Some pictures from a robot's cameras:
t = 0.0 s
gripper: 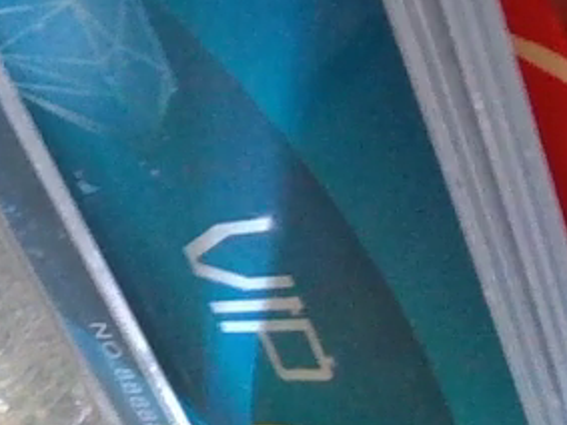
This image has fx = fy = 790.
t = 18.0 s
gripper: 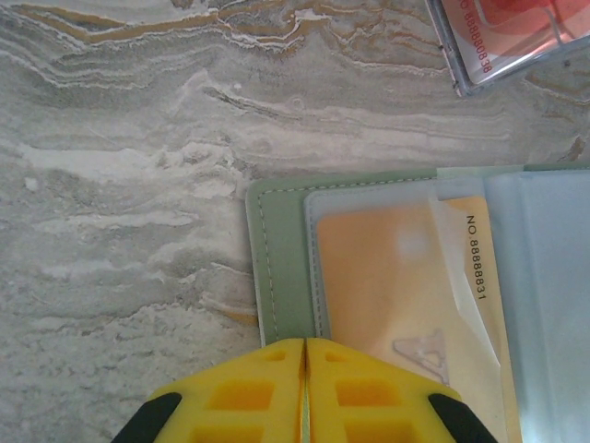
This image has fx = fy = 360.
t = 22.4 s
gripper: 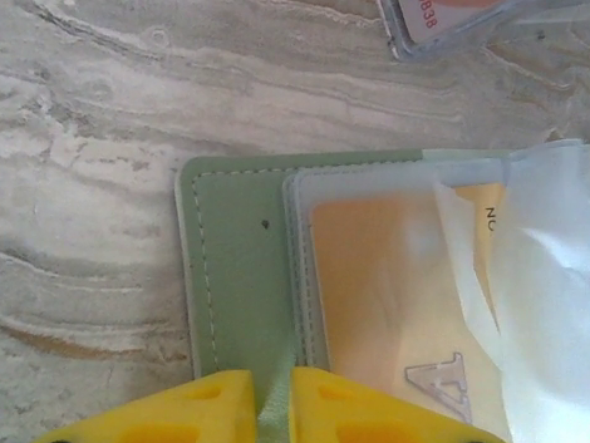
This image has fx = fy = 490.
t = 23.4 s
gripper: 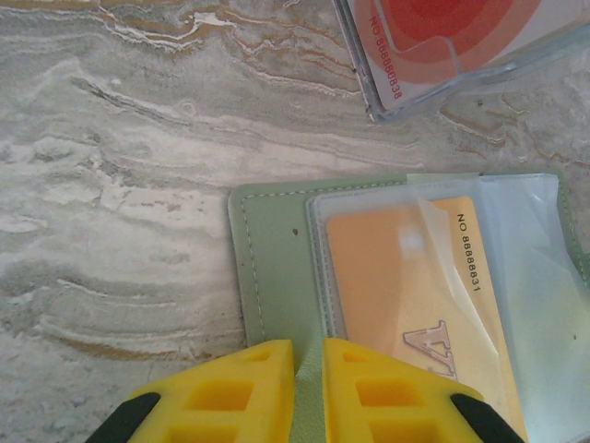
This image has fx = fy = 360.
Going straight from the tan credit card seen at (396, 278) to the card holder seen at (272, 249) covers 1.5 in.
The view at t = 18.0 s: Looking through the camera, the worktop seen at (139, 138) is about 3.4 in away.
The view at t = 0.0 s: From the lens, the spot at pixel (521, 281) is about 3.0 in away.
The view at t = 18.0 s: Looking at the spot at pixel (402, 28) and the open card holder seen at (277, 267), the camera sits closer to the open card holder seen at (277, 267).
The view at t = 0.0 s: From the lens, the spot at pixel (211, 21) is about 2.8 in away.
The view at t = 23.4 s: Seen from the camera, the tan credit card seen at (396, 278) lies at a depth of 4.1 in.
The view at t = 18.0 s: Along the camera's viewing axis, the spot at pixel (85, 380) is 3.1 in out.
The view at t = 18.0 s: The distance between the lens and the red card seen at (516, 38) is 4.2 in.
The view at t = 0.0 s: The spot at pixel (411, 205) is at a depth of 2.8 in.
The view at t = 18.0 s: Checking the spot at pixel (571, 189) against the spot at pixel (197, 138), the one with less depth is the spot at pixel (197, 138).
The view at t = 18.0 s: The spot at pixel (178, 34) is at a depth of 3.6 in.
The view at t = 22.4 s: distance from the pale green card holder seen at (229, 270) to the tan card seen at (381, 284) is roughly 1.3 in
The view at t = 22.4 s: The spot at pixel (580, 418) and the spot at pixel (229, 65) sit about 4.8 in from each other.
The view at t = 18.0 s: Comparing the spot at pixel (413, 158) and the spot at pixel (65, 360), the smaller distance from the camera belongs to the spot at pixel (65, 360).
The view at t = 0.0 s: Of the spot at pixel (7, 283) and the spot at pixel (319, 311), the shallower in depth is the spot at pixel (319, 311).
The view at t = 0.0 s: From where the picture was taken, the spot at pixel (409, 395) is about 3.3 in away.
